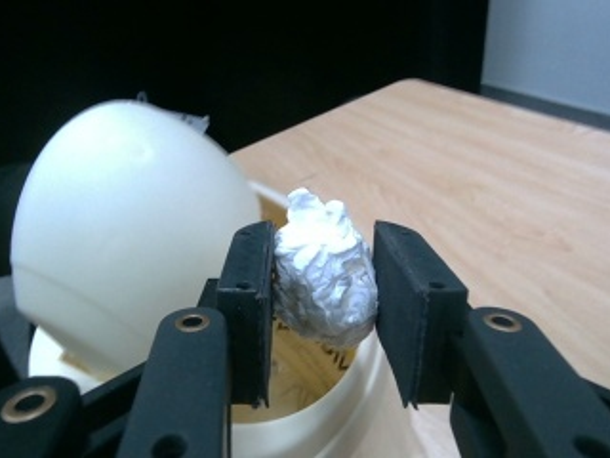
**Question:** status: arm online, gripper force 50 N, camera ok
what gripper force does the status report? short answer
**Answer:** 50 N

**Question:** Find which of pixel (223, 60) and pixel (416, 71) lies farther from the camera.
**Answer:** pixel (416, 71)

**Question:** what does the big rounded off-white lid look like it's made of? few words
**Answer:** Smooth plastic

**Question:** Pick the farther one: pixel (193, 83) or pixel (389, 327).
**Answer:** pixel (193, 83)

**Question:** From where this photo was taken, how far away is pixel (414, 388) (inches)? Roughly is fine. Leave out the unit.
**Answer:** 3

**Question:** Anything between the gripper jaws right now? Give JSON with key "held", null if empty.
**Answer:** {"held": "crumpled silvery-white ball, looks like foil or paper"}

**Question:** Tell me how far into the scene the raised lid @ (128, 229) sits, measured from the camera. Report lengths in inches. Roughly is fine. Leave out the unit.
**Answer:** 4

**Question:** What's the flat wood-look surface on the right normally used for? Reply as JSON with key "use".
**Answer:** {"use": "tabletop for working at or putting things on"}

